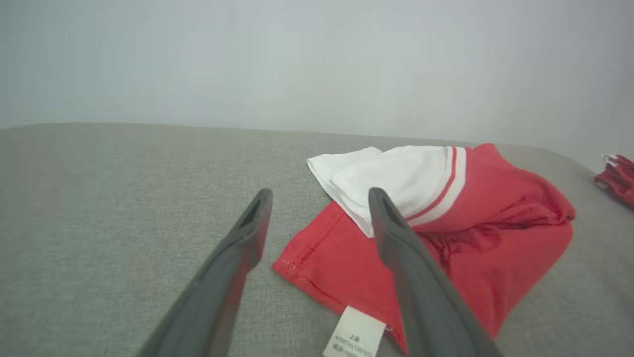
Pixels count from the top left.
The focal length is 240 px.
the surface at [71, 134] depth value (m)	0.28
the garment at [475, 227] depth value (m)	0.20
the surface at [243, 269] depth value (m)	0.08
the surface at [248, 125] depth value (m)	0.52
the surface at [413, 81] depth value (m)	0.53
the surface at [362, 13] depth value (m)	0.45
